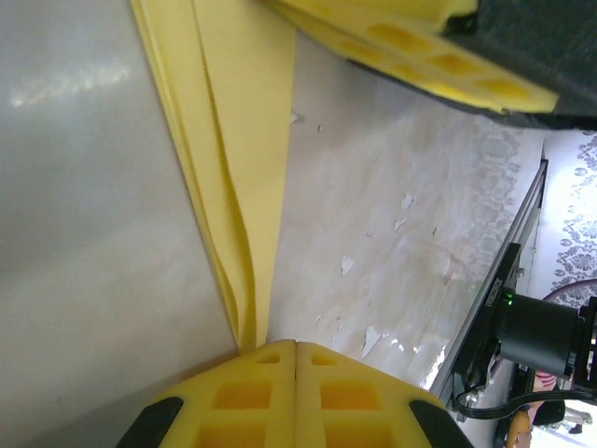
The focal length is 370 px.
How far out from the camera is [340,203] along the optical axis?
10.8 centimetres

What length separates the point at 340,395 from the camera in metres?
0.073

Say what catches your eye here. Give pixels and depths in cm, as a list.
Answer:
- black arm joint [541, 336]: 30.6 cm
- folded paper [242, 140]: 7.3 cm

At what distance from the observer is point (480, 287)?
30.6 cm

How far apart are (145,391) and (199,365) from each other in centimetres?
1.2

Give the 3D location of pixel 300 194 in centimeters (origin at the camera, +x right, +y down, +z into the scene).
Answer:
(0.2, -0.8, 9.3)

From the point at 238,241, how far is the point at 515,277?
419mm

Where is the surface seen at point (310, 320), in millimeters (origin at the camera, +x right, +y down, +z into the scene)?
(5, 27, 107)

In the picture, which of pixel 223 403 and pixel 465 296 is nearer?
pixel 223 403

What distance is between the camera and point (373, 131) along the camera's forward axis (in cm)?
11.6

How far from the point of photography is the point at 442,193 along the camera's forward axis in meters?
0.182

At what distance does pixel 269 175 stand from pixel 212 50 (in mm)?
27

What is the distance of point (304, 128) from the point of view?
90 millimetres

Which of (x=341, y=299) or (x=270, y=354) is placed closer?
(x=270, y=354)

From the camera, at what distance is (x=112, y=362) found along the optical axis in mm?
61

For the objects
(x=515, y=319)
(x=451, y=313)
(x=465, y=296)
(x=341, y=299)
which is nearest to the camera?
(x=341, y=299)

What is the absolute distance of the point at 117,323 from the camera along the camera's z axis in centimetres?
6.1

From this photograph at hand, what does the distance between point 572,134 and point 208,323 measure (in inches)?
23.77
